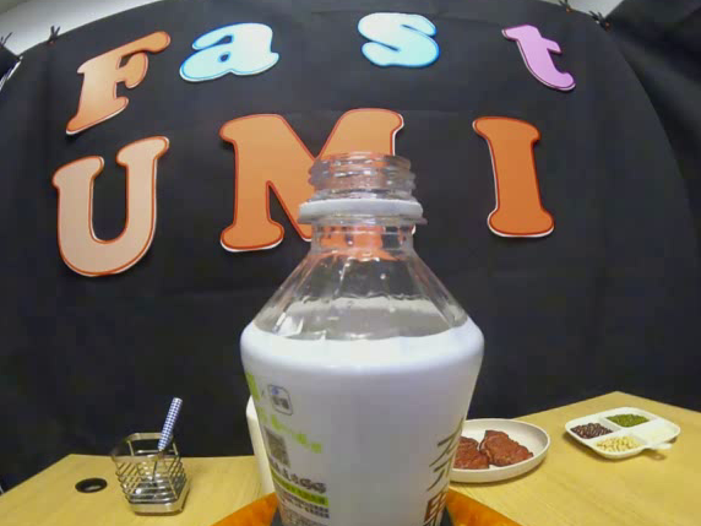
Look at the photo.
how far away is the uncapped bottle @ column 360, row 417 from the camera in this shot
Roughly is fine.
About 8 centimetres
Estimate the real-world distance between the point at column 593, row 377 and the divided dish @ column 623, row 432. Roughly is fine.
About 31 centimetres
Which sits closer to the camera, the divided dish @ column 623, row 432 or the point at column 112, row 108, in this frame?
The divided dish @ column 623, row 432
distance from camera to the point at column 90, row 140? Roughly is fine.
About 68 centimetres
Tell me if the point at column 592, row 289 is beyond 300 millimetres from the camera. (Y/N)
Y
